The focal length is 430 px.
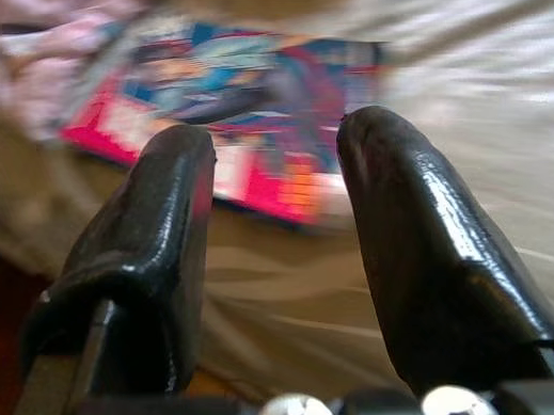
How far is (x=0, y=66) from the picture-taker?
1.150ft

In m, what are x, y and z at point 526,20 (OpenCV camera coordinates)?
(0.192, -0.143, 0.323)

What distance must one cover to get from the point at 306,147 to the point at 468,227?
0.213 meters

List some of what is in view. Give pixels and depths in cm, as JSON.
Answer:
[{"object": "book", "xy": [238, 101], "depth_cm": 30.3}]

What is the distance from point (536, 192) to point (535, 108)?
6.7 centimetres

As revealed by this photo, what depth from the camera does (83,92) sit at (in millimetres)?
335

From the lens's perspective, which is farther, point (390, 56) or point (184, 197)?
point (390, 56)

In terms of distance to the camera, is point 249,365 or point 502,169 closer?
point 502,169

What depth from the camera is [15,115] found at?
326 millimetres

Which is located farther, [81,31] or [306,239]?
[81,31]

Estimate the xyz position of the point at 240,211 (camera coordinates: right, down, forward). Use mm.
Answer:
(-22, 2, 261)

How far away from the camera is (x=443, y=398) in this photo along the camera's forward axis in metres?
0.054

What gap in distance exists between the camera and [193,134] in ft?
0.273

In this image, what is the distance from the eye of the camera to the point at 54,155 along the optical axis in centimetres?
32.0

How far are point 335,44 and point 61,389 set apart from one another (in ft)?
0.979

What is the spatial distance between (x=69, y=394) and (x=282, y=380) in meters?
0.267

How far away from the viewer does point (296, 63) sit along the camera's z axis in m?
0.311

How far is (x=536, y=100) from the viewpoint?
0.279 m
